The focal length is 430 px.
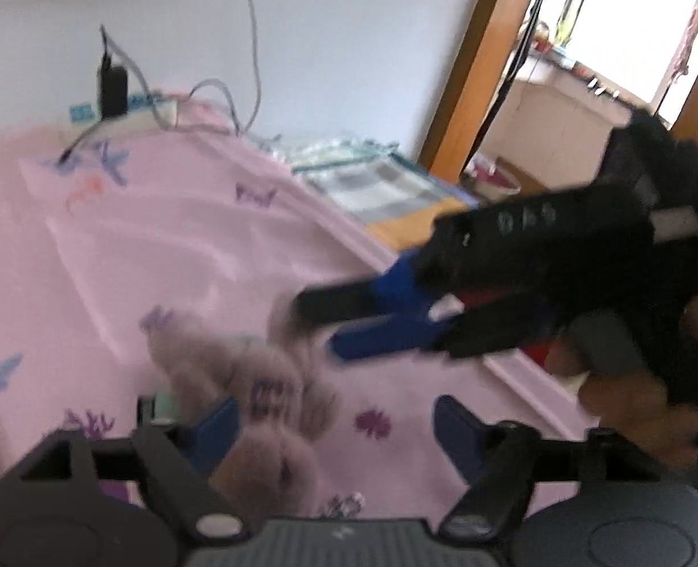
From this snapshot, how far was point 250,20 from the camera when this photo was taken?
0.636 meters

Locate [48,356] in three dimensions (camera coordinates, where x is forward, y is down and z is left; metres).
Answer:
(0.239, 0.049, 0.210)

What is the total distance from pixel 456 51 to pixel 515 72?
422 mm

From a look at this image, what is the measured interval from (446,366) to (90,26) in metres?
0.633

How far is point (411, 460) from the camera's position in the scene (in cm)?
26.2

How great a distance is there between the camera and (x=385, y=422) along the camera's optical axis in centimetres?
27.9

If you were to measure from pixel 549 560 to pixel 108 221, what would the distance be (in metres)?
0.416

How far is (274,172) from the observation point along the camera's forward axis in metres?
0.495

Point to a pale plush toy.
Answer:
(265, 377)

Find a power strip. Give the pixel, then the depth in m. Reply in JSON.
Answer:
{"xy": [116, 125], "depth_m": 0.463}

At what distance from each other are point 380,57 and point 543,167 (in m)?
1.565

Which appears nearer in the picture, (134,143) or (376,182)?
(134,143)

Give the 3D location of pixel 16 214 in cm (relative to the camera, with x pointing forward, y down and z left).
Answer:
(32.7, -7.3, 33.4)

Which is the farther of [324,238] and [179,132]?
[179,132]

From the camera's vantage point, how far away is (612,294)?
14.1cm

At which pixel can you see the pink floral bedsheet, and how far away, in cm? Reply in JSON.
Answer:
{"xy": [173, 240], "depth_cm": 36.0}

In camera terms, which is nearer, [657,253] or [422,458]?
[657,253]

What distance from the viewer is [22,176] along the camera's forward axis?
0.372 metres

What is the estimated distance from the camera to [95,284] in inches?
11.73

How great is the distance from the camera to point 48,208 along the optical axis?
347 millimetres
